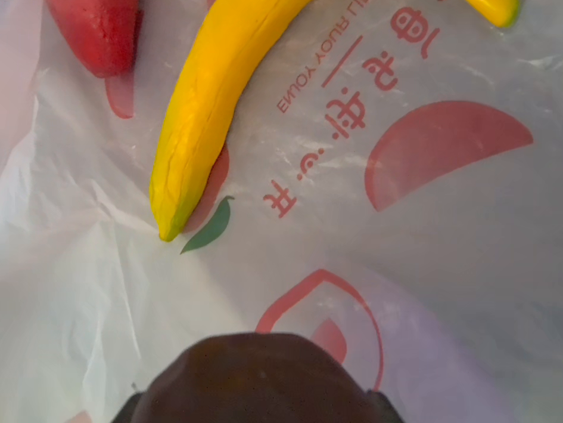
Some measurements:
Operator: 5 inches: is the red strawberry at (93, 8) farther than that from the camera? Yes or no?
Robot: Yes
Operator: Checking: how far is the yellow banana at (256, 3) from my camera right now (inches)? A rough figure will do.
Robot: About 7 inches
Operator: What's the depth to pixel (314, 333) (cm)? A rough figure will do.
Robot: About 18 centimeters
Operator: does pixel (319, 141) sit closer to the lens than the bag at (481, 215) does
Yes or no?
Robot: No
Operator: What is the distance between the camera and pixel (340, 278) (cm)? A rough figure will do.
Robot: About 18 centimeters
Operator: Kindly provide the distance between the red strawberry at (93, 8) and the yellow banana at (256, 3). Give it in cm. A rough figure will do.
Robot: About 10 centimeters
